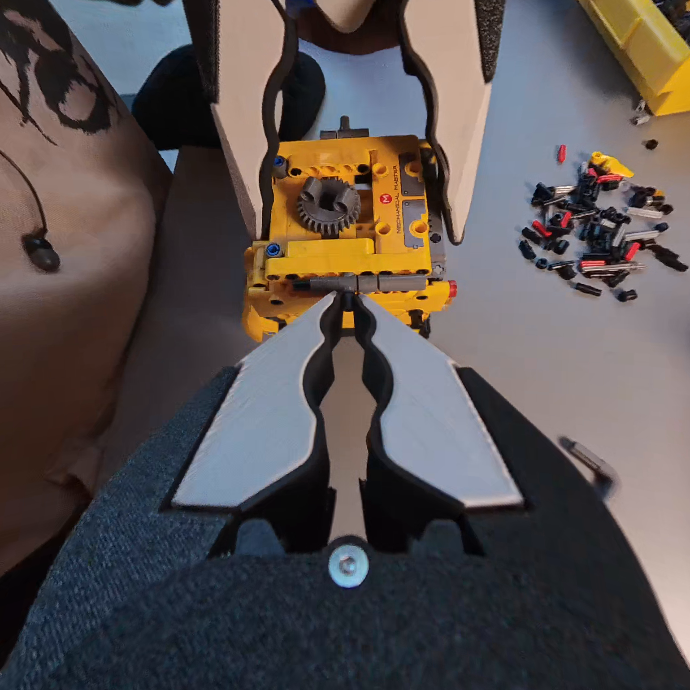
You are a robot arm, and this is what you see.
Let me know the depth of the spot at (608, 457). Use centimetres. 21.2 centimetres.
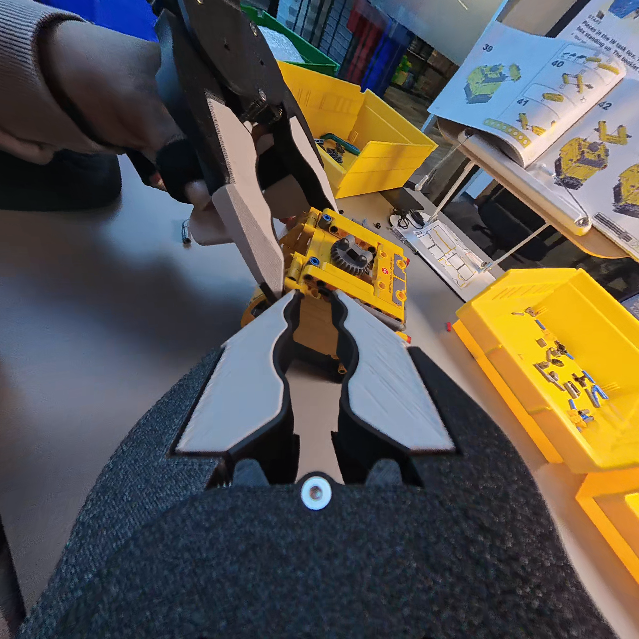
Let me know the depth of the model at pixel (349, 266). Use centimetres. 17.4 centimetres.
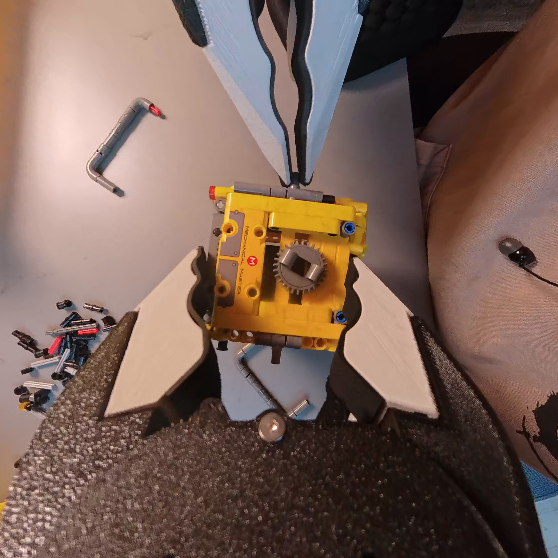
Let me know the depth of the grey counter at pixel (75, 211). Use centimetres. 21.4 centimetres.
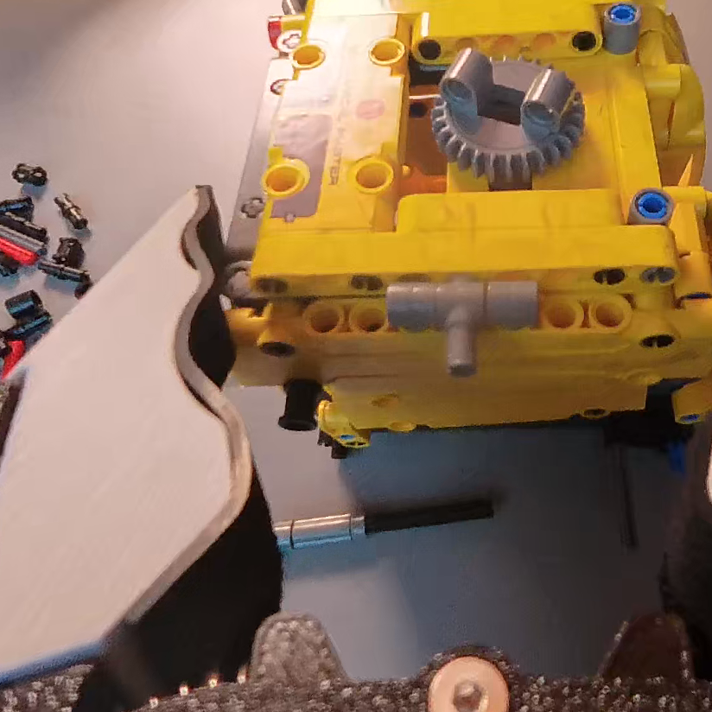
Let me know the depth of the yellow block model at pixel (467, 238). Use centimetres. 11.3 centimetres.
